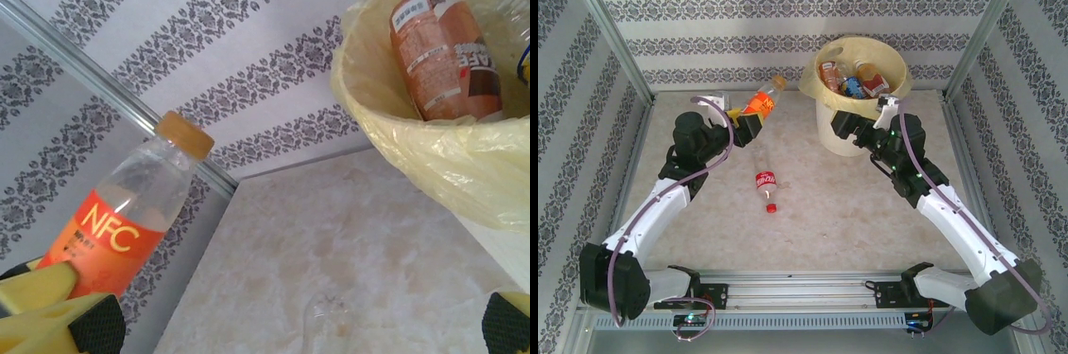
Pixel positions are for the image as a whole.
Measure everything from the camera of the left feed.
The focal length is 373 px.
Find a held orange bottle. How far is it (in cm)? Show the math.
Location: (113, 233)
Edges: (76, 284), (193, 124)
Apparent size = √((193 - 76)² + (284 - 124)²) = 198 px
True size ≈ 12.7 cm
Distance = focal length × true size / apparent size = 373 × 12.7 / 198 = 23.9 cm
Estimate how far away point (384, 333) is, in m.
0.43
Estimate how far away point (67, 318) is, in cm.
7.5
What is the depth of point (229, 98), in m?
0.71
